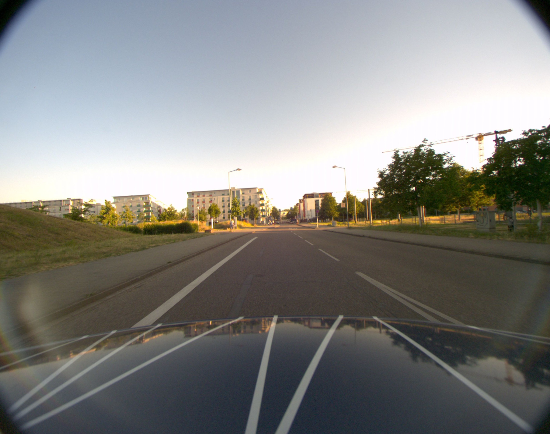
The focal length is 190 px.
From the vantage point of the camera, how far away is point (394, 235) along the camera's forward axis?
15.3 metres

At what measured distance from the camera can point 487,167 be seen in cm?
1035

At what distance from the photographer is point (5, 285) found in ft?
16.8

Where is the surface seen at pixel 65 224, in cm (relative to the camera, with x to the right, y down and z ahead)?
(-1804, 42, 1655)

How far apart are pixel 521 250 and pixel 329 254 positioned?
7671 mm

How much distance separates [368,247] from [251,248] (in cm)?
669

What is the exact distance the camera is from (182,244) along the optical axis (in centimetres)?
1357

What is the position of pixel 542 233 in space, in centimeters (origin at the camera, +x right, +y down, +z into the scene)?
(1379, 76, 1001)

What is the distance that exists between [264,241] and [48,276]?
11.1m

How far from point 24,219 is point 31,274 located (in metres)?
13.6

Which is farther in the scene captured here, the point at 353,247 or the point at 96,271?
the point at 353,247

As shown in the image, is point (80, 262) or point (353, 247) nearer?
point (80, 262)

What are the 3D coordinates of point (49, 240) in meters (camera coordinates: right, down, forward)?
(-15.30, 1.42, 13.03)

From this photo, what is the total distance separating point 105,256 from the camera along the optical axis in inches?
367

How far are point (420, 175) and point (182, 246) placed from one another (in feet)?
62.3

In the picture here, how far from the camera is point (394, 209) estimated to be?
21122 millimetres

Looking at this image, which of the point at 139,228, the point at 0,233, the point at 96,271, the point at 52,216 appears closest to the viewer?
the point at 96,271

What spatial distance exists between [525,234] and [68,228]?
31478 mm

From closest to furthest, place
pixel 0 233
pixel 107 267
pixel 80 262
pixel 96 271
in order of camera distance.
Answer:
pixel 96 271 < pixel 107 267 < pixel 80 262 < pixel 0 233

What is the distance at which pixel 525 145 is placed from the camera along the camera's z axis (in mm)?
9142

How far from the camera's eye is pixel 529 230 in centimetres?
1027

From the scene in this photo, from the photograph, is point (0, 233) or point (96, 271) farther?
point (0, 233)

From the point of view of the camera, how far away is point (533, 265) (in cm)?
606
